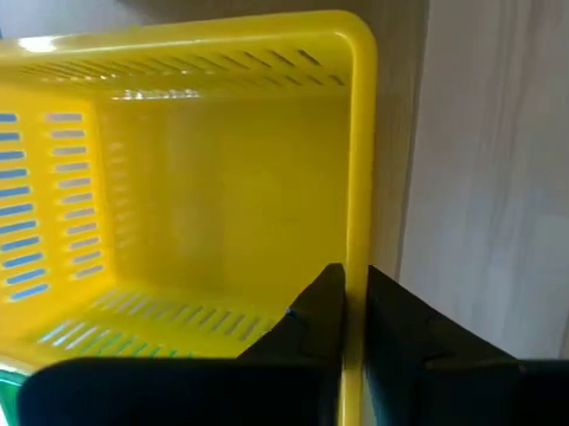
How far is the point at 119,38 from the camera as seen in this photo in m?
0.119

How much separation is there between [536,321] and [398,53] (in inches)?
8.48

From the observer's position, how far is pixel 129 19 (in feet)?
1.121

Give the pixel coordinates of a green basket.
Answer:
[5,385]

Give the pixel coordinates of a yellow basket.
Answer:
(178,201)

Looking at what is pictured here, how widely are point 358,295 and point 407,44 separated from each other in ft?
0.729

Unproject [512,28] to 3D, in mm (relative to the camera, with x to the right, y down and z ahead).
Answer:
(141, -114, 224)

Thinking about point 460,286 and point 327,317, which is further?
point 460,286

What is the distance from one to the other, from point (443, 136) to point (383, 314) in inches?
8.55

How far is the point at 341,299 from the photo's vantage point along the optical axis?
0.081 meters

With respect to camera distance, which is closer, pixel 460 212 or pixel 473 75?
pixel 473 75

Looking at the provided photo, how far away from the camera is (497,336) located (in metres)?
0.275

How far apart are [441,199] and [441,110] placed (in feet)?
0.206

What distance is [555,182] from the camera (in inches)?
9.20

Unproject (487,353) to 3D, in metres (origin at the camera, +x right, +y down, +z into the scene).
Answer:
(0.032, 0.022, 0.058)

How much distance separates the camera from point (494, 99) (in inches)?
9.37

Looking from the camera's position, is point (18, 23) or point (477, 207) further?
point (18, 23)

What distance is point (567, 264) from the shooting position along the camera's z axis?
24.2 cm

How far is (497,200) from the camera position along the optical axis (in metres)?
0.253
